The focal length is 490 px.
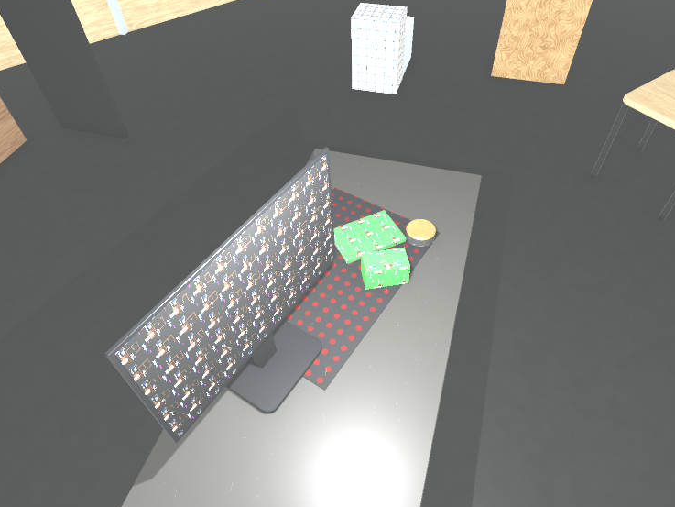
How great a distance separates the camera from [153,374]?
81.4 centimetres

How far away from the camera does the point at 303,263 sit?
44.07 inches

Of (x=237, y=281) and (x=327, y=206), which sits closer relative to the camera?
(x=237, y=281)

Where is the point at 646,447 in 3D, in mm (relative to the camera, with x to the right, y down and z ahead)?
(1039, 654, 1674)

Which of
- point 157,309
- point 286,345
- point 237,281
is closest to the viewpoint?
point 157,309

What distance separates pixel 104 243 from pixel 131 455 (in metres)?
1.084

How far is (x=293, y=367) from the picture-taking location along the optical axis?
118.5cm

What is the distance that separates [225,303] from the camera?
912 millimetres

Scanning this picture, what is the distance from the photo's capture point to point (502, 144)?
2.767m

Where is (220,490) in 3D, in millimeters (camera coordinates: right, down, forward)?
(-242, 489, 1021)

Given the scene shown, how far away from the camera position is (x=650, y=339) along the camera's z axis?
1.939m

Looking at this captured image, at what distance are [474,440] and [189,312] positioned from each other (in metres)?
1.265

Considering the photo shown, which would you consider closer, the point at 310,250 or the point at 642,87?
the point at 310,250

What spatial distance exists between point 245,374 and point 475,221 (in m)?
1.565

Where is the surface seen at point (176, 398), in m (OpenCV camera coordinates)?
(-0.294, 0.264, 0.902)

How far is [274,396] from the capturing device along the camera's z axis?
3.733 feet

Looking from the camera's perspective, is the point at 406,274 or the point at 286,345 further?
the point at 406,274

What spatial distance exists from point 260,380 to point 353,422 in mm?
238

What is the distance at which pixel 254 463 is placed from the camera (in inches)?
41.50

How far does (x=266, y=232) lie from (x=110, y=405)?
1308 millimetres

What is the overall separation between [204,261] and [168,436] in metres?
0.509

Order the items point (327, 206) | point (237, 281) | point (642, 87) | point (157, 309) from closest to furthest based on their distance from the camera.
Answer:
point (157, 309)
point (237, 281)
point (327, 206)
point (642, 87)

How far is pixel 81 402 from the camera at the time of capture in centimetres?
185.7
